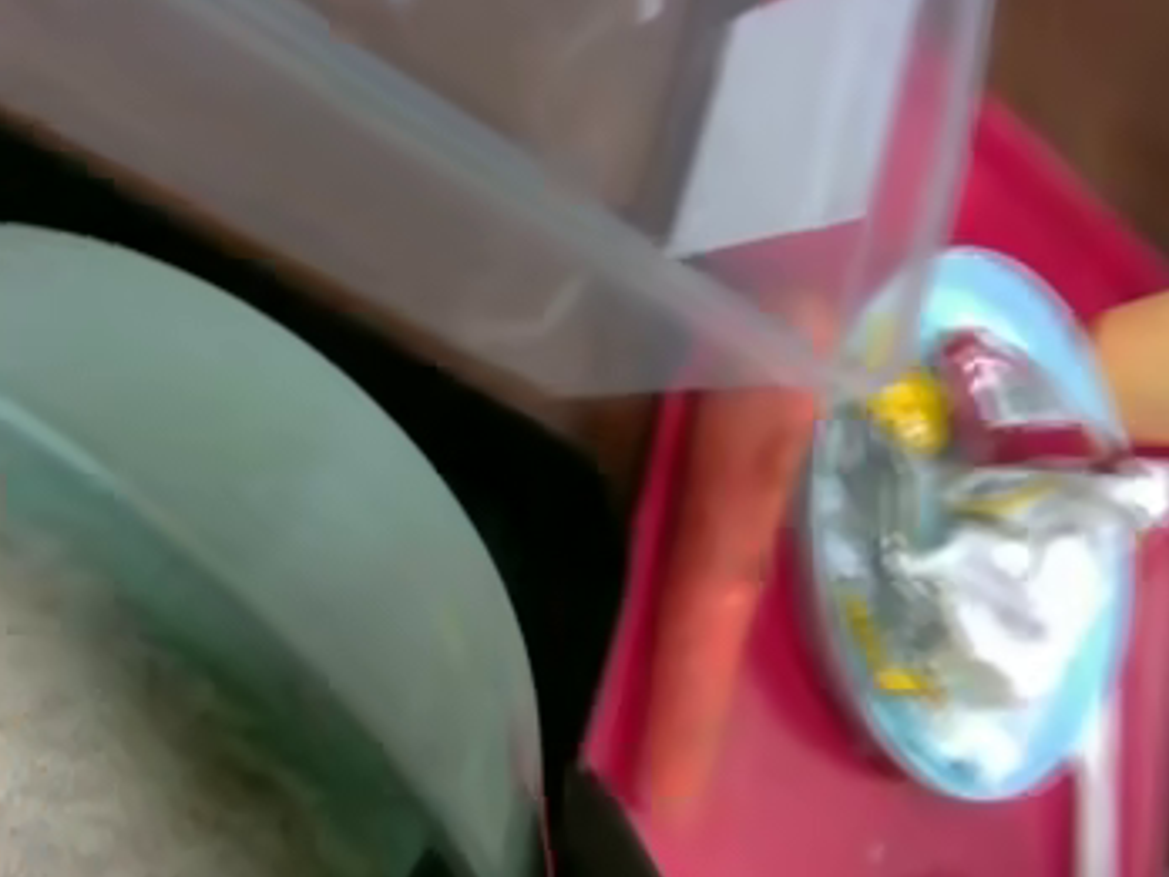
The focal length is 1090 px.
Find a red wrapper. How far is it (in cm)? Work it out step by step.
Pixel: (1019, 428)
Edges: (934, 353), (1061, 469)
Size in the image = sqrt((1061 - 934)**2 + (469 - 353)**2) = 172 px
Real size ~ 5.2 cm
Depth = focal length * real size / size in the image = 1090 * 5.2 / 172 = 33.0 cm
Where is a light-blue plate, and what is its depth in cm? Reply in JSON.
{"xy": [989, 297], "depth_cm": 38.3}
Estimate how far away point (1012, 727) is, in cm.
35.2
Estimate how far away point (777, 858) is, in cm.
31.9
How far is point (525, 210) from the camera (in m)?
0.174
